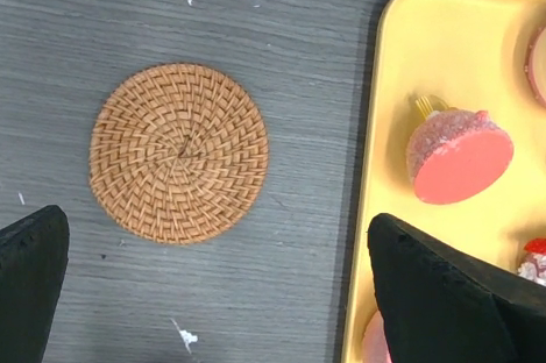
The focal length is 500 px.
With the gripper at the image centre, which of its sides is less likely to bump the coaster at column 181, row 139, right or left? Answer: right
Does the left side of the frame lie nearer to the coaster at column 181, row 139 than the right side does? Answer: yes
